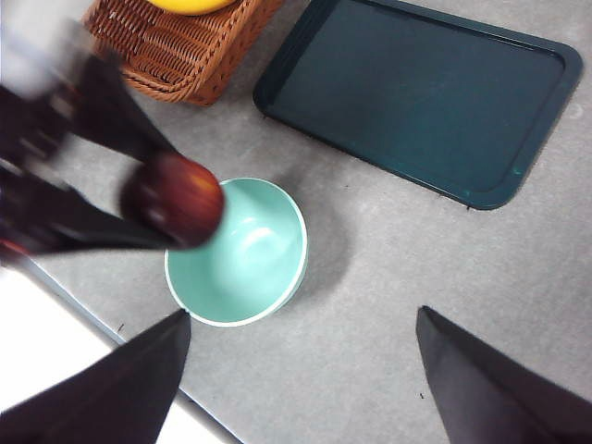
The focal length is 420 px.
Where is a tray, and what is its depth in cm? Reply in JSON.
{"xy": [421, 97], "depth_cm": 38.0}
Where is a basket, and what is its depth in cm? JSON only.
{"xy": [177, 51], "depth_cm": 47.6}
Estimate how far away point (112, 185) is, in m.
0.452
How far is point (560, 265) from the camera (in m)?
0.309
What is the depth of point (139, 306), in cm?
39.6
